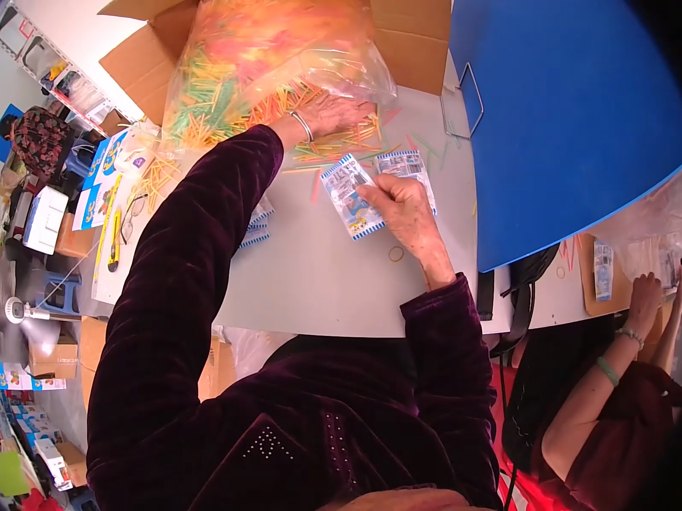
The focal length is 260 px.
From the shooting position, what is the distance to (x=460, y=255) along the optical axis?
356 mm

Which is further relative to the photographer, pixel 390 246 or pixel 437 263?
pixel 390 246

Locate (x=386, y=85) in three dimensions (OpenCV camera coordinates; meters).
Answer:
(0.084, -0.284, 0.370)

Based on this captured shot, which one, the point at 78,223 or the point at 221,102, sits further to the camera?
the point at 78,223

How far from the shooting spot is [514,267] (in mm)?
314

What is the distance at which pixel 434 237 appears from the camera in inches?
10.69

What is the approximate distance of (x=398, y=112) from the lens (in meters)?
0.418

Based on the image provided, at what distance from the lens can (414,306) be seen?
0.303m

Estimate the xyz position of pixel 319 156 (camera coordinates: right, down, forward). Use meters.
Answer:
(-0.033, -0.161, 0.405)

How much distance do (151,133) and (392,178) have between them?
0.544 metres

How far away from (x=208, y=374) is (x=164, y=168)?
1.599 feet

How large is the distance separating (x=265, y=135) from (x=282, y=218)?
0.138 metres

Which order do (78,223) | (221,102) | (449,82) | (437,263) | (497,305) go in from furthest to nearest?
1. (78,223)
2. (449,82)
3. (221,102)
4. (497,305)
5. (437,263)

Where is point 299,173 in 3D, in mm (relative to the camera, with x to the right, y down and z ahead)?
(-66, -134, 407)

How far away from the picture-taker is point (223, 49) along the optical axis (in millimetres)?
360

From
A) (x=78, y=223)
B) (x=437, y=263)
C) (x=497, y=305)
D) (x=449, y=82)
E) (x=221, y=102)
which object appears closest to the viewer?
(x=437, y=263)

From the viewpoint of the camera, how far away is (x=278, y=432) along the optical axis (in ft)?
0.487

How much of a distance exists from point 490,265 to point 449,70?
0.437m

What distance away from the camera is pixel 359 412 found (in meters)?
0.246

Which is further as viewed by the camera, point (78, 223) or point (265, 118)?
point (78, 223)

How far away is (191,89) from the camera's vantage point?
354mm

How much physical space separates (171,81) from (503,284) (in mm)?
694

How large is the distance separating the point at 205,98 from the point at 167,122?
10.5 cm
